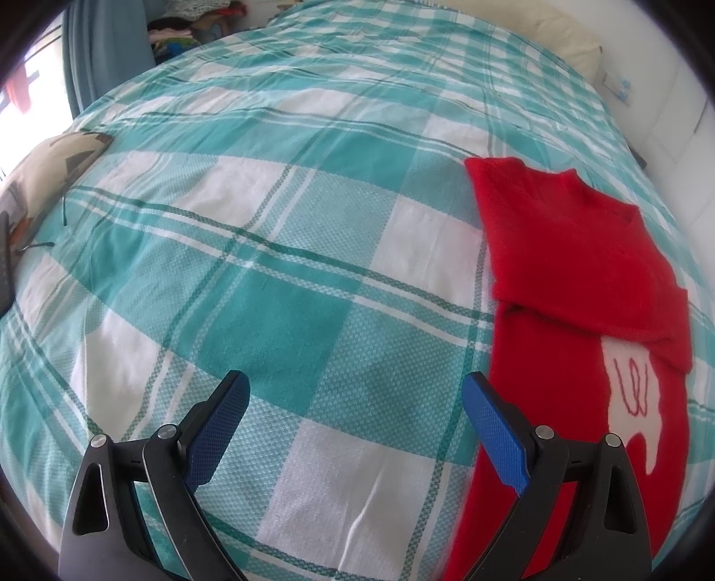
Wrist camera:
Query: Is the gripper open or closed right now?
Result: open
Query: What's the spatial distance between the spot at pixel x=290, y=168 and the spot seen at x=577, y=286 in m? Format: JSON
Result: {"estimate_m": 0.258}
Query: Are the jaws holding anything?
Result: no
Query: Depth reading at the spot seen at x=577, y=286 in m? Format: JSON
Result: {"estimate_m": 0.170}
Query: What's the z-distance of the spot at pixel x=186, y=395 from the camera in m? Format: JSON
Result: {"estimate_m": 0.125}
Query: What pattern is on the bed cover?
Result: plaid checks
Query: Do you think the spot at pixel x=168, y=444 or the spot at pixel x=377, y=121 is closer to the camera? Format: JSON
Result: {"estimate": "spot at pixel x=168, y=444"}
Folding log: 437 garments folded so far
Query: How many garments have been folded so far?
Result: 437 garments
